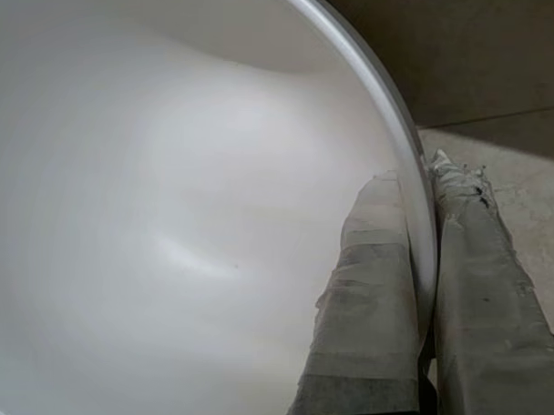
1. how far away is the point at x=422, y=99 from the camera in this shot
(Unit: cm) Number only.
63
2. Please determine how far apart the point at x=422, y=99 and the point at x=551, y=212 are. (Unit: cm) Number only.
19
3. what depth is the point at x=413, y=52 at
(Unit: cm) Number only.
62
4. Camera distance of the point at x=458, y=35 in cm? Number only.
59
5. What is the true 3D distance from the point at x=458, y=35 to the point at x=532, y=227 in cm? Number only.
22
